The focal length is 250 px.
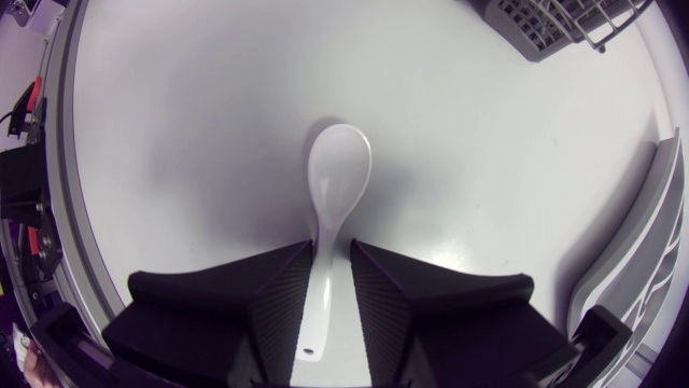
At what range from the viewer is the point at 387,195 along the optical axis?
11.4cm

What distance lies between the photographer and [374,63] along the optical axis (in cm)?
11.2

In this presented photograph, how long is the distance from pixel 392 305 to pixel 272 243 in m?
0.080

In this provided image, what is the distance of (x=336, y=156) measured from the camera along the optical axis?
0.368ft

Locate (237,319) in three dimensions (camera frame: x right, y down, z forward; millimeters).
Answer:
(-17, 24, 36)

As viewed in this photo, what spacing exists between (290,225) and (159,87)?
0.123 metres

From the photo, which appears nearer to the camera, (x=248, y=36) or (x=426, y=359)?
(x=426, y=359)

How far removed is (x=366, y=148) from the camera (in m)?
0.113

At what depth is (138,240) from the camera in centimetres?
12.4

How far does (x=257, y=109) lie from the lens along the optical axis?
0.382 ft

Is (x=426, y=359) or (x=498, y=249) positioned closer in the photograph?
(x=426, y=359)

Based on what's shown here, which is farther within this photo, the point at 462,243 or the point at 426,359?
the point at 462,243

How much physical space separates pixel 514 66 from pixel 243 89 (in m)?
0.159

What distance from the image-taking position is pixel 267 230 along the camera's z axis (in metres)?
0.117

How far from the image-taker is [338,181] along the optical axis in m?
0.112

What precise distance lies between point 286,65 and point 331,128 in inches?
1.67

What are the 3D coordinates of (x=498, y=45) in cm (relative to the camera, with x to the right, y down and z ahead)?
(10.0, -8.3, 10.7)

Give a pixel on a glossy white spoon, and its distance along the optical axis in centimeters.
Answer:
(339, 171), 11.2 centimeters
